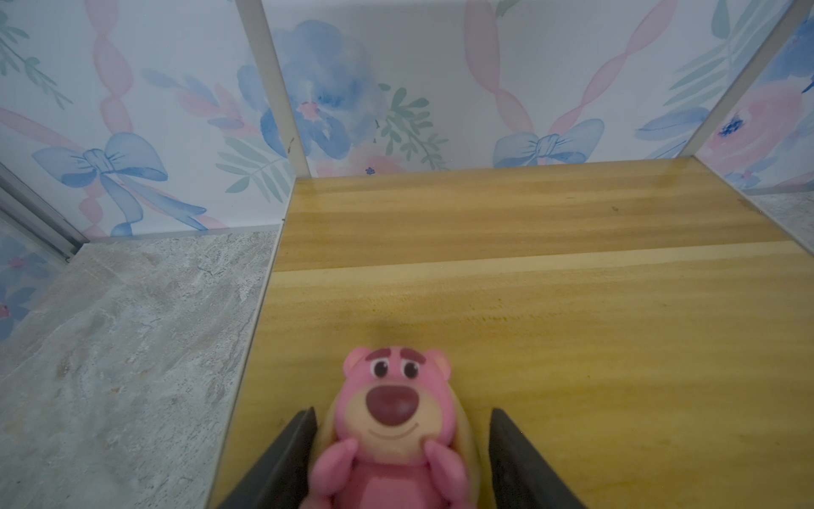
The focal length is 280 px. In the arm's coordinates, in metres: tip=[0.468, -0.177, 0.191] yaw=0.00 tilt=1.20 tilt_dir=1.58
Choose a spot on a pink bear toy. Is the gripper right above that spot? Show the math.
Pink bear toy: pixel (388, 463)
Spot straight below the gripper: (402, 432)
Gap right in the picture ≈ -0.003 m
Gap up in the picture ≈ -0.014 m
Picture right, in the arm's axes = (cos(yaw), sin(yaw)) = (cos(0.00), sin(0.00)) = (1.000, 0.000)
Picture up, in the arm's axes = (-sin(yaw), cos(yaw)) = (0.000, 1.000)
Move = gap right × picture right + gap up × picture up = -0.003 × (1.000, 0.000) + (-0.014) × (0.000, 1.000) = (-0.003, -0.014) m
Target = tip + move = (0.468, -0.177) + (-0.003, -0.014) = (0.465, -0.191) m
Distance to move = √((-0.003)² + (-0.014)²) = 0.014 m
Lined up (within 0.02 m)? 0.014 < 0.02, so yes
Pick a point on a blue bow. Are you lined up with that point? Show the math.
Blue bow: pixel (518, 149)
Spot straight below the gripper: (402, 432)
Gap right in the picture ≈ 0.158 m
Gap up in the picture ≈ 0.333 m
Picture right, in the arm's axes = (cos(yaw), sin(yaw)) = (cos(0.00), sin(0.00)) = (1.000, 0.000)
Picture up, in the arm's axes = (-sin(yaw), cos(yaw)) = (0.000, 1.000)
Move = gap right × picture right + gap up × picture up = 0.158 × (1.000, 0.000) + 0.333 × (0.000, 1.000) = (0.158, 0.333) m
Target = tip + move = (0.468, -0.177) + (0.158, 0.333) = (0.626, 0.156) m
Distance to move = √(0.158² + 0.333²) = 0.369 m
Lined up (within 0.02 m)? 0.369 ≥ 0.02, so no
